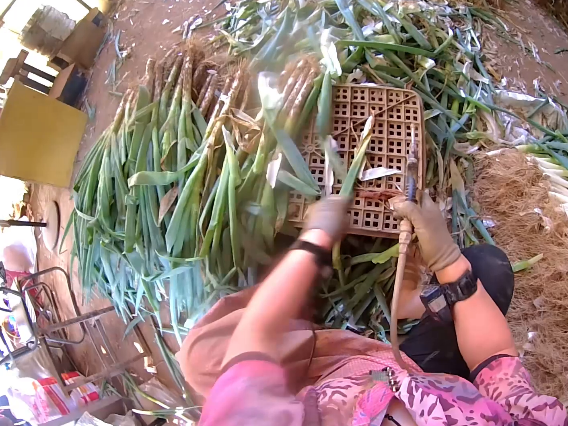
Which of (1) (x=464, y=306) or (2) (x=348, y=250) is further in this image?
(2) (x=348, y=250)

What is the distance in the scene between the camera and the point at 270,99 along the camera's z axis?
60.6 centimetres

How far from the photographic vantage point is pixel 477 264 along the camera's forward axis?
30.6 cm

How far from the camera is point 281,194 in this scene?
615mm

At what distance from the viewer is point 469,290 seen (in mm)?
278

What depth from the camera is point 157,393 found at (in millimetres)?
908

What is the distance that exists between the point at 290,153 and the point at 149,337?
44.85 inches

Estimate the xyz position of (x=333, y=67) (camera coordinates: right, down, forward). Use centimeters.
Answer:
(13.9, -41.3, 60.4)

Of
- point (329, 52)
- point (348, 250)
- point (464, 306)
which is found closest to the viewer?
point (464, 306)

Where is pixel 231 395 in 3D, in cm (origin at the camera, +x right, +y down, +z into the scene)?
(-5.1, 17.9, 19.1)

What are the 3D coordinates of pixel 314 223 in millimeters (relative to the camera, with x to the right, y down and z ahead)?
(57, 20, 457)

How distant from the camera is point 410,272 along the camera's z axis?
705 millimetres

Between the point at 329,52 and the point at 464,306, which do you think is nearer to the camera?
the point at 464,306

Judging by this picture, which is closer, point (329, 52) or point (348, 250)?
point (329, 52)

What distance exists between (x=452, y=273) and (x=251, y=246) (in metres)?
0.46

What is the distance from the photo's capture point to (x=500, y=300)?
0.932 ft

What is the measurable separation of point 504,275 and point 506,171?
55.4 cm

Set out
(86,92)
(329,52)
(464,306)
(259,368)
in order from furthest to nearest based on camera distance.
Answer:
(86,92)
(329,52)
(464,306)
(259,368)

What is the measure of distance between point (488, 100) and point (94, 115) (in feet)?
7.99

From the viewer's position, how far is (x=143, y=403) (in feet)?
3.03

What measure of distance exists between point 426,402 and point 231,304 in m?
0.44

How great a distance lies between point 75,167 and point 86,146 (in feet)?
0.57

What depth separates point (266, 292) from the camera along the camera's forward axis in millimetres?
358
